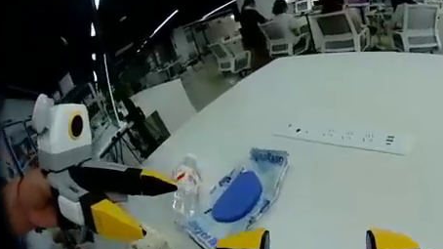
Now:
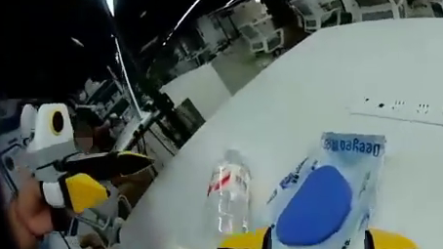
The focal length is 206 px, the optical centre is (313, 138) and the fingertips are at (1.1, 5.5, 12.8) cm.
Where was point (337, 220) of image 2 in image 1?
[248, 206]
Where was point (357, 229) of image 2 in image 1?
[259, 212]
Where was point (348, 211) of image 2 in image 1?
[257, 201]
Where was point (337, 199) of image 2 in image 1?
[251, 193]
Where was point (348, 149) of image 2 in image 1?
[264, 160]
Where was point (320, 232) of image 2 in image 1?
[238, 213]
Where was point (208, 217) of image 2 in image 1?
[166, 200]
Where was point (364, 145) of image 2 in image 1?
[273, 158]
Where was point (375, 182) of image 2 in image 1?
[275, 182]
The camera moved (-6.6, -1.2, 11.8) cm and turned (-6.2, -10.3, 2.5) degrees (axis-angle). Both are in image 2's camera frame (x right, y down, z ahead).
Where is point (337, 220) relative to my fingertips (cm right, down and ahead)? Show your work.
Match in image 1: (248, 206)
Lens distortion: too large to triangulate
Estimated depth ≈ 20.6 cm
Right of the camera ≈ 2.5 cm
Down from the camera ≈ 8.7 cm
Offset = (right, down, depth) − fingertips = (2.5, 8.7, 20.6) − (1.1, 5.5, 12.8) = (1.4, 3.2, 7.8) cm
Between the fingers? no
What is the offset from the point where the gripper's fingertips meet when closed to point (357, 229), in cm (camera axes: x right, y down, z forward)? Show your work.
Match in image 1: (259, 212)
Lens distortion: too large to triangulate
Estimated depth ≈ 18.6 cm
Right of the camera ≈ 4.4 cm
Down from the camera ≈ 9.0 cm
Offset = (right, down, depth) − fingertips = (4.4, 9.0, 18.6) − (1.1, 5.5, 12.8) = (3.3, 3.5, 5.8) cm
Between the fingers? no
